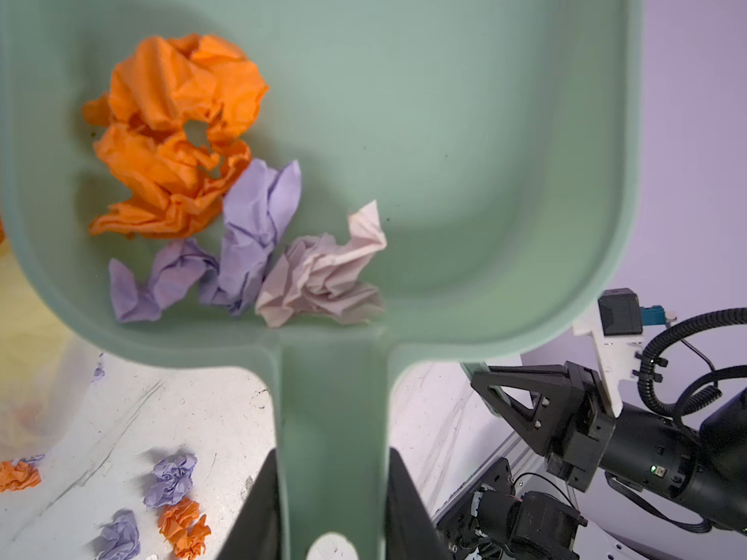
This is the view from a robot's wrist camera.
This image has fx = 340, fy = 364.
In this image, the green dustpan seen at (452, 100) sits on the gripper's right.
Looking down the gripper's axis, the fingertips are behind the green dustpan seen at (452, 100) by 4.6 cm.
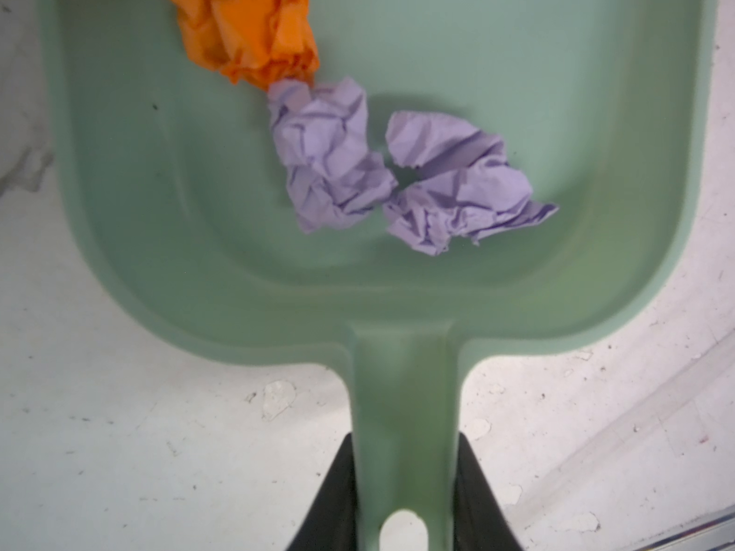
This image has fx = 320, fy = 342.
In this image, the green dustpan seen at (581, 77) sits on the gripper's right.
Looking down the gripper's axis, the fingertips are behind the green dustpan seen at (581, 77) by 4.3 cm.
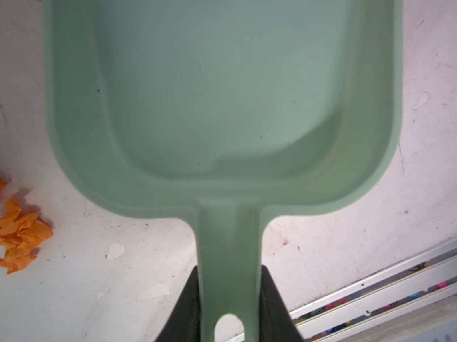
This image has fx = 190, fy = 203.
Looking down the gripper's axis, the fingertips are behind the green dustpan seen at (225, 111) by 4.2 cm.
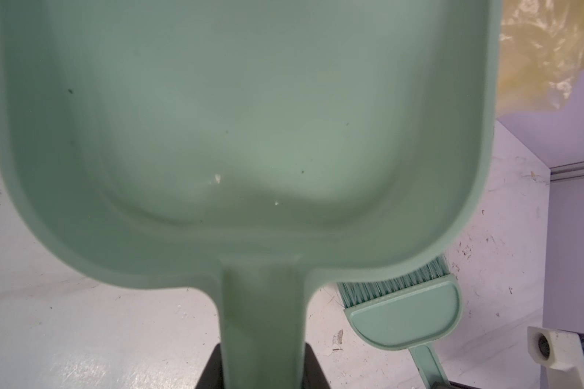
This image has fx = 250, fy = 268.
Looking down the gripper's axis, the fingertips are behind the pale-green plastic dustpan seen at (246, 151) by 2.9 cm.
